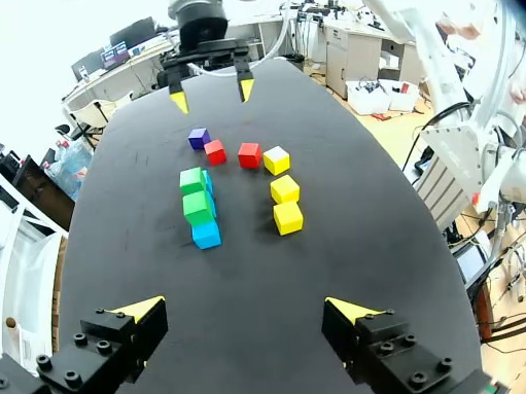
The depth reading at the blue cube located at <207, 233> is 27.4 cm.
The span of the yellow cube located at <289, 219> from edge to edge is 3.4 cm.
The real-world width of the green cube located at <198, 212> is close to 3.2 cm.
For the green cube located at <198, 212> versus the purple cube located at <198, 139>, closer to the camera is the green cube.
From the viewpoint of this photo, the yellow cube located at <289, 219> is 26.4 cm away.
